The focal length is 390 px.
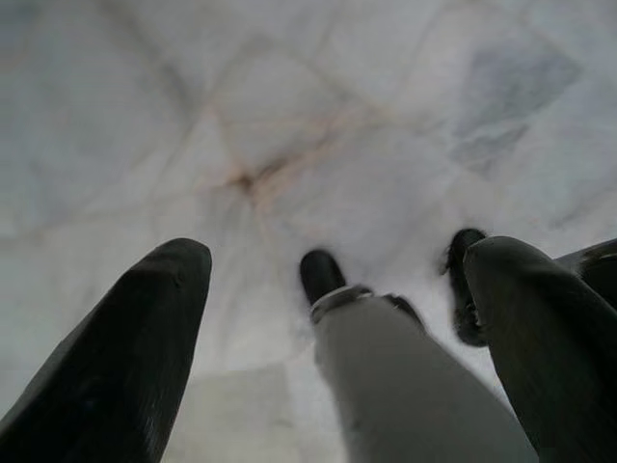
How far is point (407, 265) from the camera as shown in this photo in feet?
2.061

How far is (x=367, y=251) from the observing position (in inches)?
24.67

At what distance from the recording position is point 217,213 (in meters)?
0.620

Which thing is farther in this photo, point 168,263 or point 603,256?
point 603,256

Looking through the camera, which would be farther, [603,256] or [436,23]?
[436,23]

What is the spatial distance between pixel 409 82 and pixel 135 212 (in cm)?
48.7

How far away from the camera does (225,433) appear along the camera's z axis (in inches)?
24.98

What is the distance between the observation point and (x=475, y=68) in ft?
2.030

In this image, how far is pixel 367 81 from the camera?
2.022 feet

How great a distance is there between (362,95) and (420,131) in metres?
0.110

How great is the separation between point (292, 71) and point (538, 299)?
610mm

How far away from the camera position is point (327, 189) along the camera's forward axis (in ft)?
2.037

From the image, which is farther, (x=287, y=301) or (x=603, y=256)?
(x=287, y=301)

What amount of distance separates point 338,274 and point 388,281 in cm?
8.2

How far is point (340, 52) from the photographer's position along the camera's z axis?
61.4 cm

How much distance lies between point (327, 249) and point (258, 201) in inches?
5.28

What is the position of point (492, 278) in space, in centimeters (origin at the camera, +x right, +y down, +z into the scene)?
(4.0, 1.0, 8.7)

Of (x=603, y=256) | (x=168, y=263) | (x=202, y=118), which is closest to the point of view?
(x=168, y=263)

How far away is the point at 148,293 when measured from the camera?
70 millimetres

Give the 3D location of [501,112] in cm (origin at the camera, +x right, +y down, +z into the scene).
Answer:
(30.3, -19.4, 62.1)

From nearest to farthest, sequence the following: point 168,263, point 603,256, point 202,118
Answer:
point 168,263 → point 603,256 → point 202,118

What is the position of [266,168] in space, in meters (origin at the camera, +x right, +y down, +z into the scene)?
(-0.075, -0.102, 0.618)

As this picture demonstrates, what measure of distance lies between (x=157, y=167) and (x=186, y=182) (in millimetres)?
53
